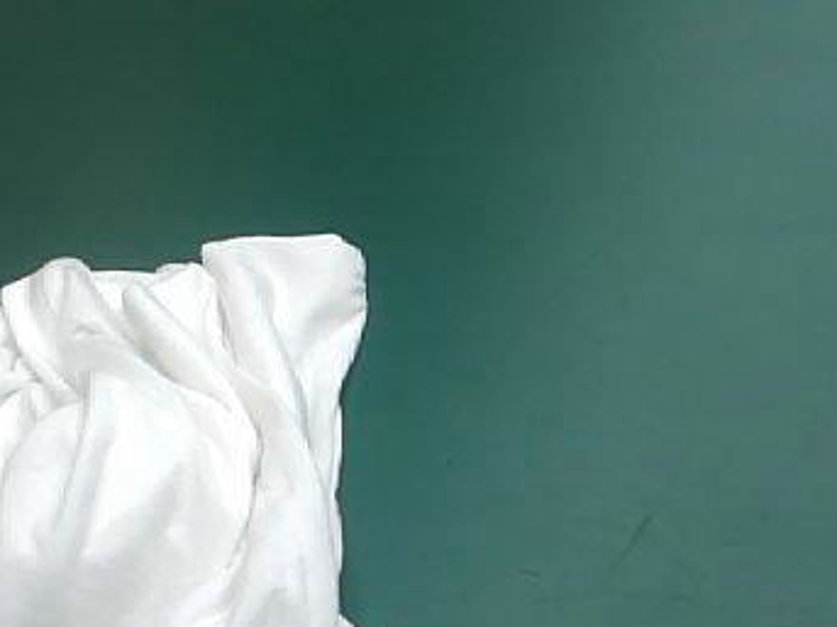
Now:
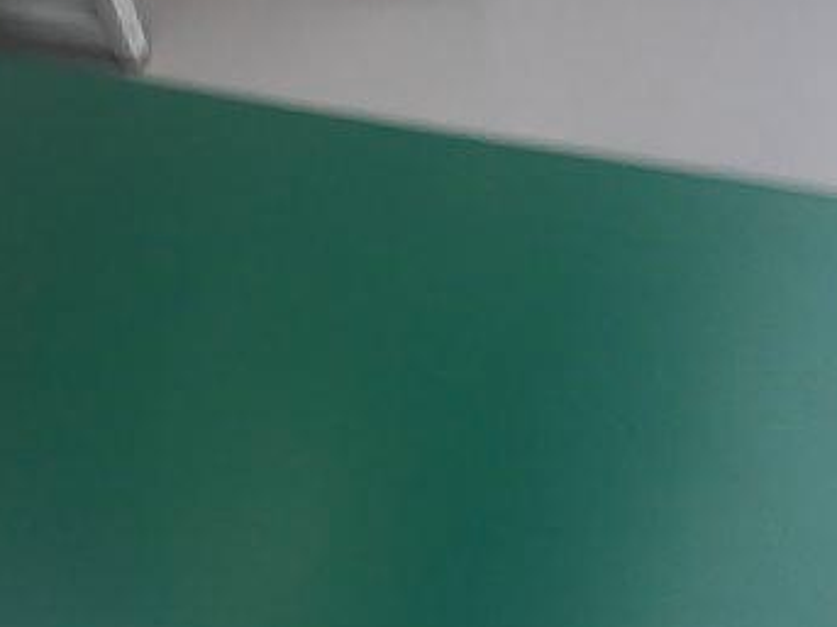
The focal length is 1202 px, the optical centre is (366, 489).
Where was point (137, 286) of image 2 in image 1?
out of view
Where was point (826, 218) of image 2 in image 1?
out of view
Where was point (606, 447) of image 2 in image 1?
[379, 9]
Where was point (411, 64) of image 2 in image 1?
out of view
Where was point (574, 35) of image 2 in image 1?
out of view
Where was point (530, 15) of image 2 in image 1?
out of view
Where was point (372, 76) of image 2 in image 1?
out of view
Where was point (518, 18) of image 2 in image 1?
out of view
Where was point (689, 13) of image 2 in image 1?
out of view
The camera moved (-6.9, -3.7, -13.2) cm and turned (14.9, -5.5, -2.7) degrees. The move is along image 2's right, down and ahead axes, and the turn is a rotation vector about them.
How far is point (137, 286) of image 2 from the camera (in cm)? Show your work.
In image 1: out of view, so can't triangulate
Depth by eye ≈ 77.9 cm
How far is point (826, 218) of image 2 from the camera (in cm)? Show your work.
In image 1: out of view, so can't triangulate
Depth by eye ≈ 70.8 cm
